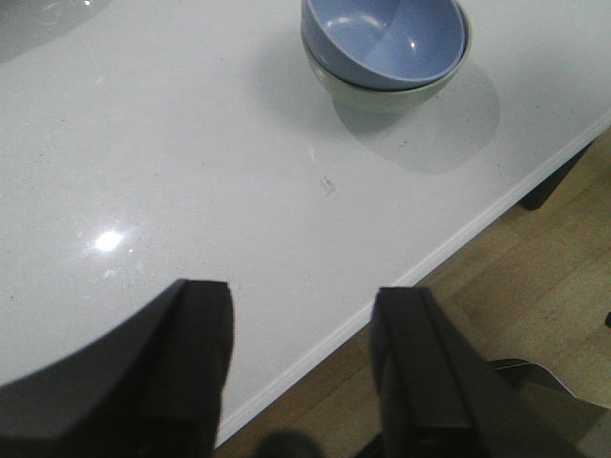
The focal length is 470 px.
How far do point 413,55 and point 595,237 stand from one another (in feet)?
3.20

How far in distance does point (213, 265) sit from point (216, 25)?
0.25m

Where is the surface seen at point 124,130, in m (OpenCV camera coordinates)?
(-0.155, -0.066, 0.402)

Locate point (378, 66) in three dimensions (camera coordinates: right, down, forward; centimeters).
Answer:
(6.3, -12.3, 40.9)

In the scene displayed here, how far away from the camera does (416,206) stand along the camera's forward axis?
364 mm

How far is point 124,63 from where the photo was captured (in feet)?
1.43

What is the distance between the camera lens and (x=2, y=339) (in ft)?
1.06

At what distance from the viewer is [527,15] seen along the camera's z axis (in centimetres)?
45.2

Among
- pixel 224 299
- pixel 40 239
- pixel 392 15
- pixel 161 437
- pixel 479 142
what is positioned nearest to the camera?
pixel 161 437

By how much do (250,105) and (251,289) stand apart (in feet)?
0.55

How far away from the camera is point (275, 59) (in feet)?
1.43

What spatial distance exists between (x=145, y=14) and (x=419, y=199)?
1.058 feet

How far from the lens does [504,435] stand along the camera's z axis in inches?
2.73

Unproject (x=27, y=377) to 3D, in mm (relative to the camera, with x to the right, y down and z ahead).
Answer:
(-44, 27, 74)

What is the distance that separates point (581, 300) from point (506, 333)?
19.9cm

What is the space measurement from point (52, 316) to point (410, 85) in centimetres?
30.2

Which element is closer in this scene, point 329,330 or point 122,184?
point 329,330

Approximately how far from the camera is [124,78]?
1.402 ft

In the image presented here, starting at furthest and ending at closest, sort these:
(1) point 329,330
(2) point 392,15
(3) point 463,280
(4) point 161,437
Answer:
(3) point 463,280
(2) point 392,15
(1) point 329,330
(4) point 161,437

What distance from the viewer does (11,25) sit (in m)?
0.46

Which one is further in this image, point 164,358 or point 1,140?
point 1,140

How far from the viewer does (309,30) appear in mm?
343

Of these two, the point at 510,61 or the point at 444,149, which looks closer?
the point at 444,149
